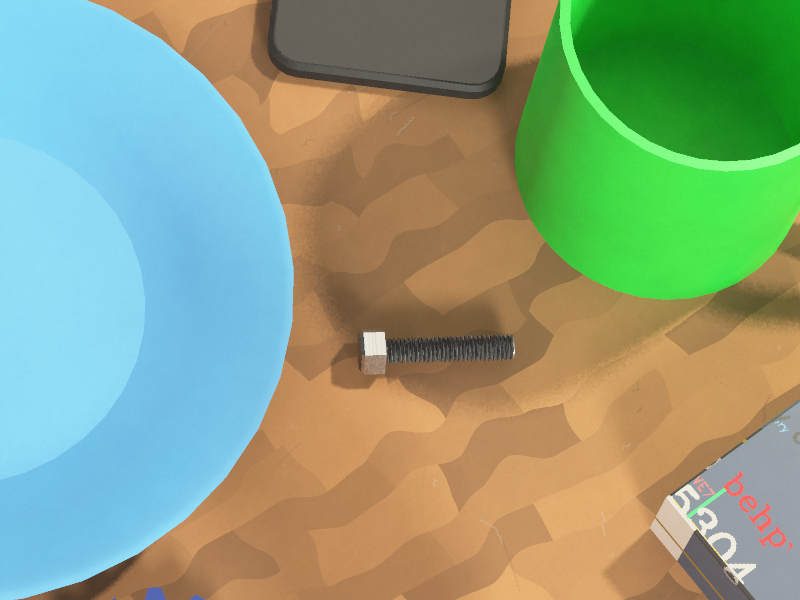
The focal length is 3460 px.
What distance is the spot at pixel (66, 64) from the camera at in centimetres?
103.3 cm
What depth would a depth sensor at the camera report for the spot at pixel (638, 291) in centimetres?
103.8 cm
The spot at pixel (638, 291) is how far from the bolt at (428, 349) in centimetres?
6.9 cm
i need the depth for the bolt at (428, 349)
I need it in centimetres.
101.7 cm
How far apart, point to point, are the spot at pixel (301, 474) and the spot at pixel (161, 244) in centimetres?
8.1 cm
